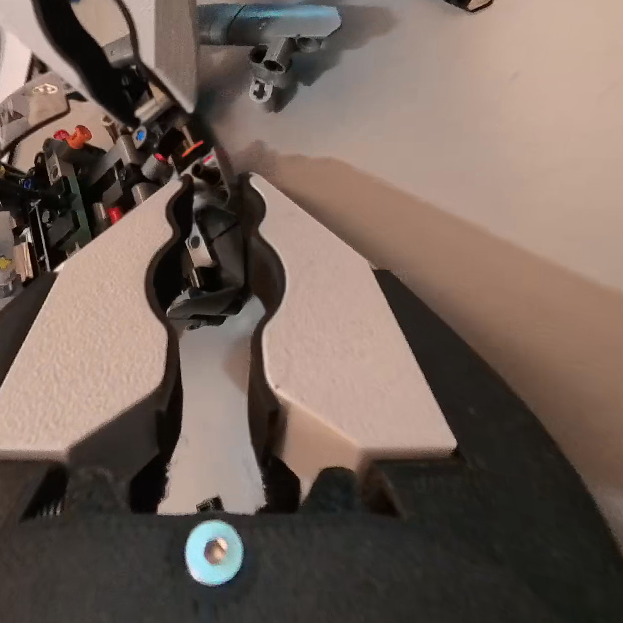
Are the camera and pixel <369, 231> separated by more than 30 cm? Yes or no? no
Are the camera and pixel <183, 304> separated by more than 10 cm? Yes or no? yes
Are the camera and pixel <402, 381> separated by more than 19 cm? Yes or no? no
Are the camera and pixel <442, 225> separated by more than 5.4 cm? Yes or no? yes
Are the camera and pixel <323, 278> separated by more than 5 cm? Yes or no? yes
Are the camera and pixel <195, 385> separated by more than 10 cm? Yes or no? yes
